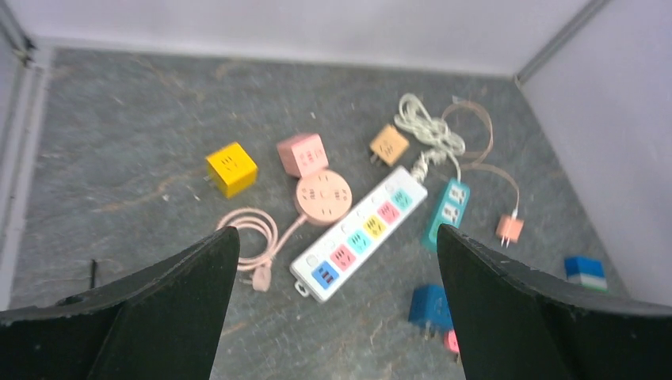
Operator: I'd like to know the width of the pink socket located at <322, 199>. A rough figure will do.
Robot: Around 10 centimeters, I'd say.
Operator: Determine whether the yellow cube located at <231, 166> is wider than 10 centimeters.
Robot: No
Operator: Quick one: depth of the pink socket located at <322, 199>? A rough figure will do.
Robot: Roughly 60 centimeters from the viewpoint.
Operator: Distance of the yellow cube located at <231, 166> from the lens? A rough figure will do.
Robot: Around 55 centimeters.
